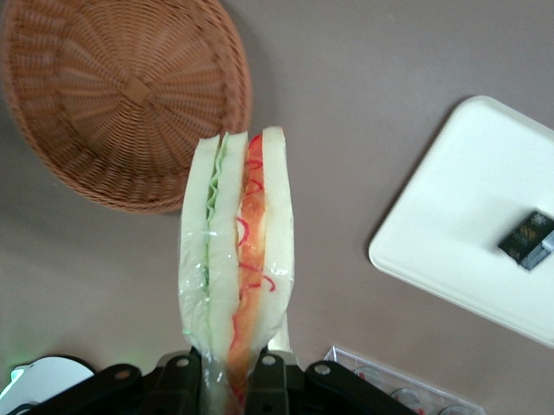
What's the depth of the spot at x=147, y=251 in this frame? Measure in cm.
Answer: 52.5 centimeters.
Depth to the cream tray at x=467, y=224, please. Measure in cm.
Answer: 47.7 centimeters.
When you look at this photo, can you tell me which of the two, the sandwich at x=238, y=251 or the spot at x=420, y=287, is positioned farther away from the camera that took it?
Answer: The spot at x=420, y=287.
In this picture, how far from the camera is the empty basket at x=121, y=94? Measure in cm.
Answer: 42.6 centimeters.
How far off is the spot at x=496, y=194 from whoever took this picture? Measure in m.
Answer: 0.460 meters.
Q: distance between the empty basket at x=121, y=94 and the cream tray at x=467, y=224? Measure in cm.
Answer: 50.2 centimeters.
